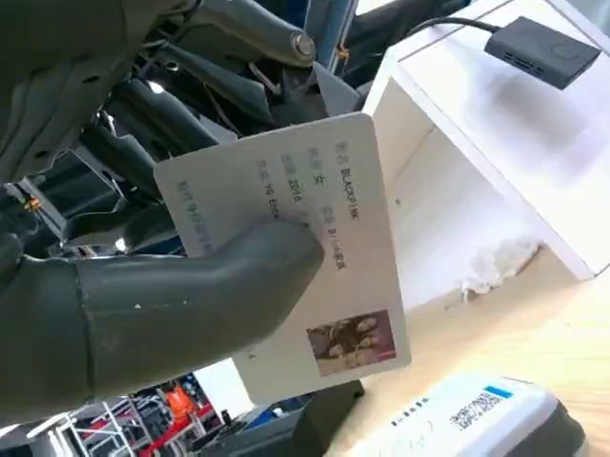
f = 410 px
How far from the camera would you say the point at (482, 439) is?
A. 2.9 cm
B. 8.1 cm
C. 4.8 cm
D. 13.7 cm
D.
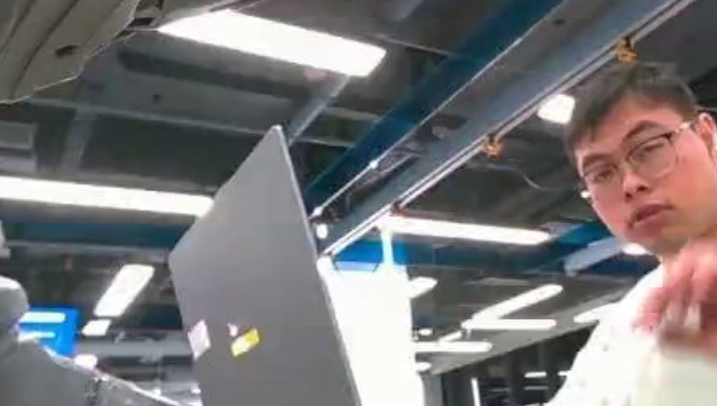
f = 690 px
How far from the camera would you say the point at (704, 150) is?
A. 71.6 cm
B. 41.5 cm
A.
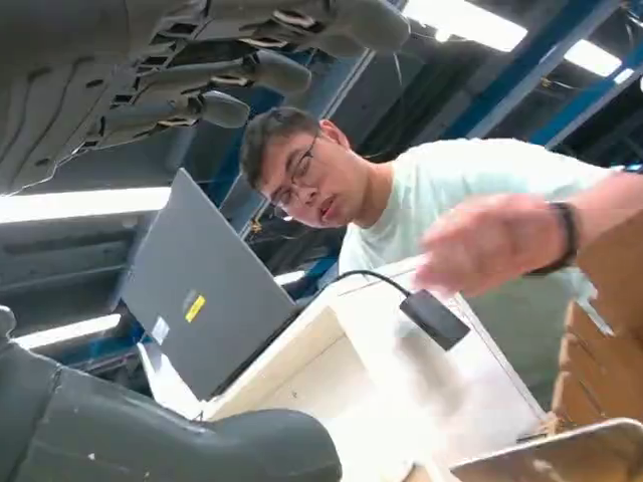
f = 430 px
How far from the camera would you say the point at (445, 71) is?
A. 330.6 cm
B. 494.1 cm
A.
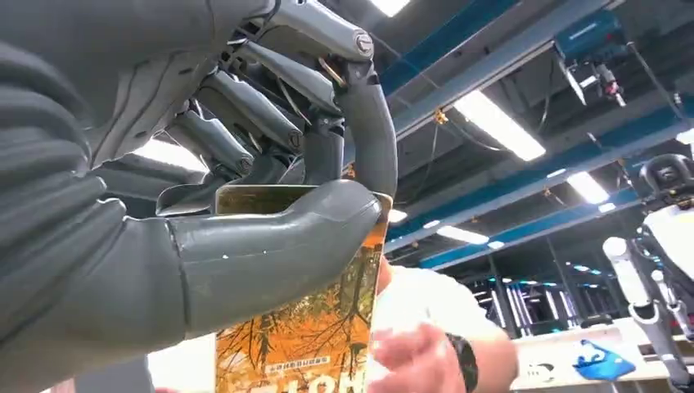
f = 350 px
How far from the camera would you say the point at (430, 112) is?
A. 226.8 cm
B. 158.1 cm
A.
